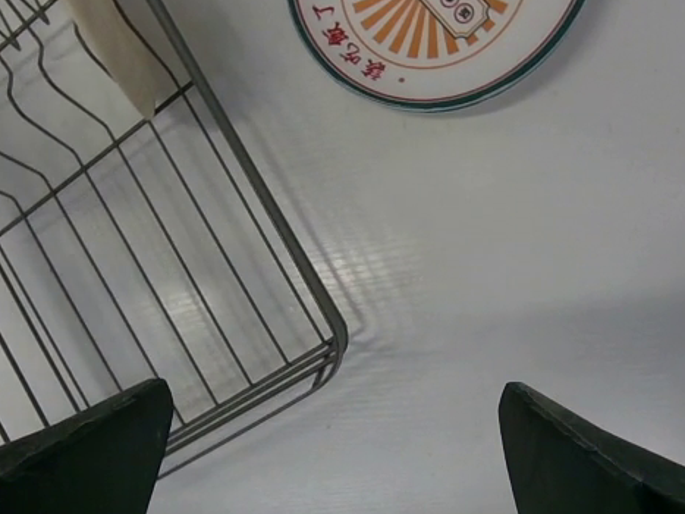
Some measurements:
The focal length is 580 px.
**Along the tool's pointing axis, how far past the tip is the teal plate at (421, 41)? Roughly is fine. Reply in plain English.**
The approach-axis offset between the TCP and the teal plate at (421, 41) is 27 cm.

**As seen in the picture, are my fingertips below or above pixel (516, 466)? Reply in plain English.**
The fingertips appear above pixel (516, 466) in the picture.

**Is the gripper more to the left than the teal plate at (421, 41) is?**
yes

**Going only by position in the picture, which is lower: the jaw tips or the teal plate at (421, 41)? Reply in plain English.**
In the picture, the jaw tips appear lower than the teal plate at (421, 41).

